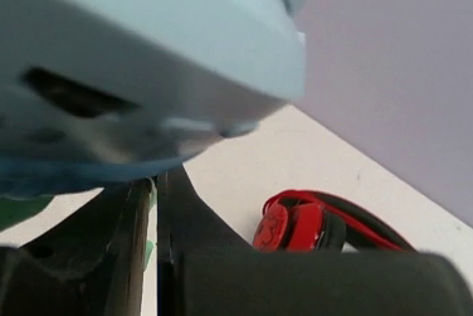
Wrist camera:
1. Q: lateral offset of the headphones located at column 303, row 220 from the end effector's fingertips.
4.2 inches to the right
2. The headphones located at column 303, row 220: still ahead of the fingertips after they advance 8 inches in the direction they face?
Nope
